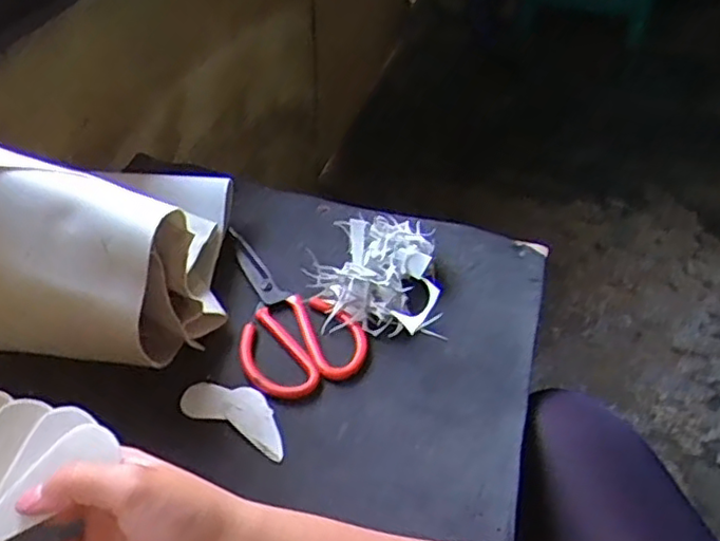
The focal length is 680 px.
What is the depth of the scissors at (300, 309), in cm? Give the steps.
Edges: (234, 246), (369, 347)
Physical span parallel to the image plane ≈ 14.9 cm
Apparent span = √((369 - 234)² + (347 - 246)²) = 169 px
Depth = focal length × physical span / apparent span = 680 × 14.9 / 169 = 60.0 cm
